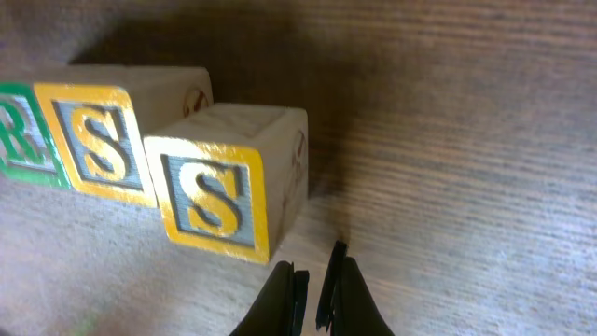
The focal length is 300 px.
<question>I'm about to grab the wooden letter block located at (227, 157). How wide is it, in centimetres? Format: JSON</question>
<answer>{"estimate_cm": 3.9}</answer>
